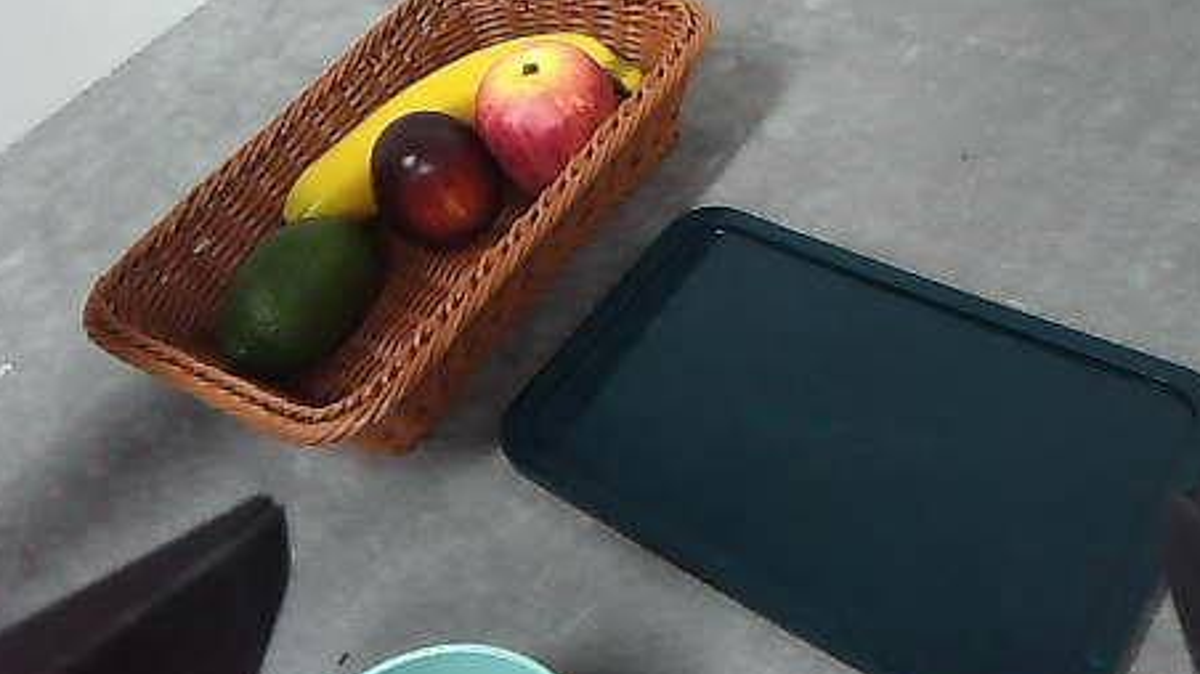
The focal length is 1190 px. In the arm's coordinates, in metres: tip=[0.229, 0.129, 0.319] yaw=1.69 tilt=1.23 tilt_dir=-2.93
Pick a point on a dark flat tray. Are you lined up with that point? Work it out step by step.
Dark flat tray: at (864, 457)
Where the gripper would land if it went straight down: below the picture
Offset right in the picture ~ -0.016 m
Offset up in the picture ~ 0.229 m
Picture right, in the arm's axes = (cos(yaw), sin(yaw)) = (cos(1.69), sin(1.69)) = (-0.119, 0.993)
Picture up, in the arm's axes = (-sin(yaw), cos(yaw)) = (-0.993, -0.119)
Move = offset right * picture right + offset up * picture up = -0.016 * (-0.119, 0.993) + 0.229 * (-0.993, -0.119) = (-0.225, -0.043) m
Goal = tip + move = (0.229, 0.129) + (-0.225, -0.043) = (0.004, 0.086) m
Length of the move = sqrt((-0.225)**2 + (-0.043)**2) = 0.229 m
Lined up (within 0.02 m)? 0.229 >= 0.02, so no
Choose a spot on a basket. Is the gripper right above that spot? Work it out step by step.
Basket: at (402, 402)
Where the gripper would land if it went straight down: below the picture
Offset right in the picture ~ -0.198 m
Offset up in the picture ~ 0.251 m
Picture right, in the arm's axes = (cos(yaw), sin(yaw)) = (cos(1.69), sin(1.69)) = (-0.119, 0.993)
Picture up, in the arm's axes = (-sin(yaw), cos(yaw)) = (-0.993, -0.119)
Move = offset right * picture right + offset up * picture up = -0.198 * (-0.119, 0.993) + 0.251 * (-0.993, -0.119) = (-0.226, -0.226) m
Goal = tip + move = (0.229, 0.129) + (-0.226, -0.226) = (0.003, -0.097) m
Length of the move = sqrt((-0.226)**2 + (-0.226)**2) = 0.320 m
Lined up (within 0.02 m)? 0.320 >= 0.02, so no
